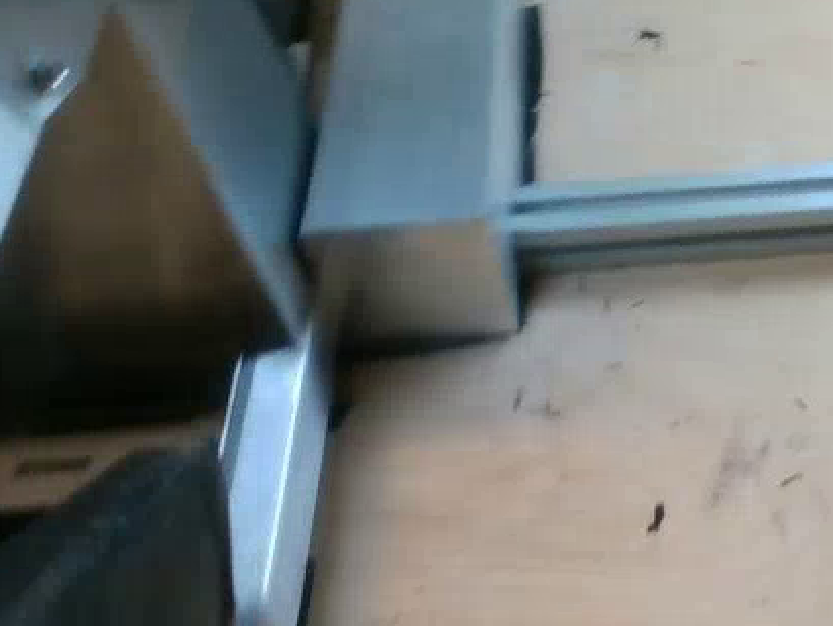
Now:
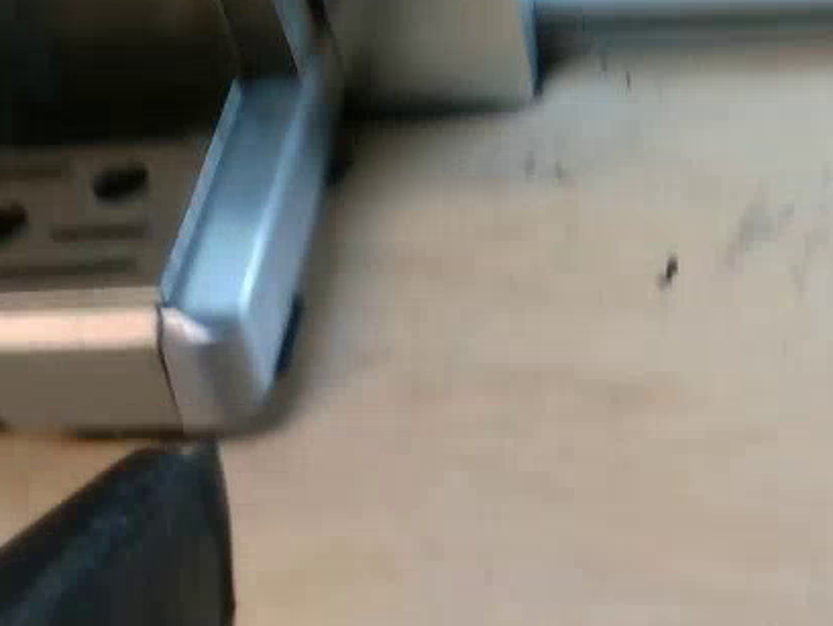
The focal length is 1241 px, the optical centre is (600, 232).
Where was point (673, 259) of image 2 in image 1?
[660, 504]
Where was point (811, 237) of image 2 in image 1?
[788, 473]
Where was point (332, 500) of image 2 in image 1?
out of view
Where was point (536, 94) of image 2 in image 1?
[521, 323]
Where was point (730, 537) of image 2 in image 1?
out of view
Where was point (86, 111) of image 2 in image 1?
[96, 394]
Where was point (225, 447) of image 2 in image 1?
out of view
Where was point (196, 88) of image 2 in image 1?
[199, 364]
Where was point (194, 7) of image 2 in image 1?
[195, 297]
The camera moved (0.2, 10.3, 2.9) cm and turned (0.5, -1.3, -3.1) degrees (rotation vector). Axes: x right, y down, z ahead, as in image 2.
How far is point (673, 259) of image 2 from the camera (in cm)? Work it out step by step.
In image 1: (660, 504)
Lens distortion: small
Corrected for the turn = (660, 504) rotated by (-0.5, 1.3, 3.1) degrees = (673, 519)
Disparity in y = 519 − 259 = 260 px
Pixels from centre = 519 − 232 = 287 px
Depth = (focal length × move down − pixels from centre × move ahead) ÷ disparity = (1241 × 10.3 − 287 × 2.9) ÷ 260 = (12782.3 − 832.3) ÷ 260 = 11950 ÷ 260 = 46.0 cm
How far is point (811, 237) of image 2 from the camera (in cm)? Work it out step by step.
In image 1: (788, 473)
Lens distortion: small
Corrected for the turn = (788, 473) rotated by (-0.5, 1.3, 3.1) degrees = (804, 496)
Disparity in y = 496 − 237 = 259 px
Pixels from centre = 496 − 232 = 264 px
Depth = (focal length × move down − pixels from centre × move ahead) ÷ disparity = (1241 × 10.3 − 264 × 2.9) ÷ 259 = (12782.3 − 765.6) ÷ 259 = 12016.7 ÷ 259 = 46.4 cm
